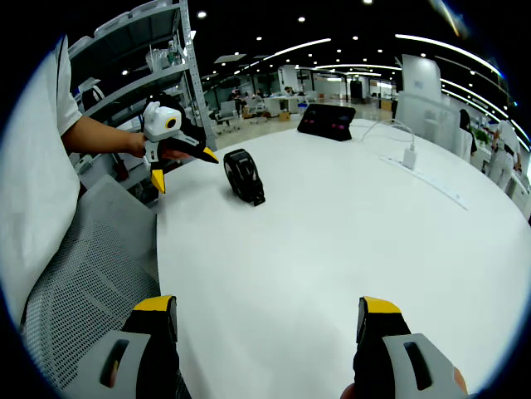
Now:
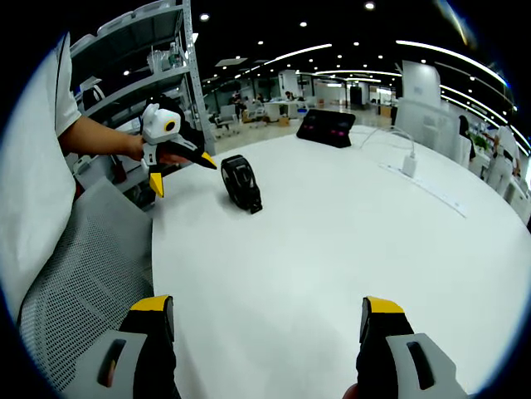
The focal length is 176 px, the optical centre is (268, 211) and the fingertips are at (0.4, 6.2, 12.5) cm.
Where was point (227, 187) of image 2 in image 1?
[230, 180]
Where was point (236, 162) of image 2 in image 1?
[238, 156]
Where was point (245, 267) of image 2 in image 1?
[248, 259]
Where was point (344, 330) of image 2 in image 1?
[344, 328]
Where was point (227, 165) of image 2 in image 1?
[230, 158]
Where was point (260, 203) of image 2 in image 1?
[263, 196]
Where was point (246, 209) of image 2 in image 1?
[249, 201]
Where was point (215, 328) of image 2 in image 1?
[219, 324]
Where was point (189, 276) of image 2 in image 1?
[194, 271]
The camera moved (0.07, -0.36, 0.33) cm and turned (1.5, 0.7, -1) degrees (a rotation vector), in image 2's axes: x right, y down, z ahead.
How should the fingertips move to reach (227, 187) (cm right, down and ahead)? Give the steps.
Same point in image 1: (230, 180)
Lens distortion: small
Without the rotation = (230, 180) rotated by (-1.5, -0.7, 1) degrees = (228, 184)
Parallax in y = 184 − 187 = -3 px, too small to triangulate
Estimated depth ≈ 34.7 cm
Right of the camera = (x − centre x) × depth / focal length = (227 − 268) × 34.7 / 176 = -8.1 cm
Down from the camera = (y − centre y) × depth / focal length = (187 − 211) × 34.7 / 176 = -4.7 cm
Offset = (right, down, depth) − fingertips = (-8.1, -4.7, 34.7) − (0.4, 6.2, 12.5) = (-8.5, -10.9, 22.2) cm
If I closed now, would that point be between the fingertips? no
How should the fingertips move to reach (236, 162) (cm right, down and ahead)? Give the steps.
Same point in image 1: (238, 156)
Lens distortion: small
Without the rotation = (238, 156) rotated by (-1.5, -0.7, 1) degrees = (237, 160)
Parallax in y = 160 − 162 = -2 px, too small to triangulate
Estimated depth ≈ 30.7 cm
Right of the camera ≈ -5.8 cm
Down from the camera ≈ -8.8 cm
Offset = (right, down, depth) − fingertips = (-5.8, -8.8, 30.7) − (0.4, 6.2, 12.5) = (-6.2, -15.0, 18.2) cm
If I closed now, would that point be between the fingertips? no
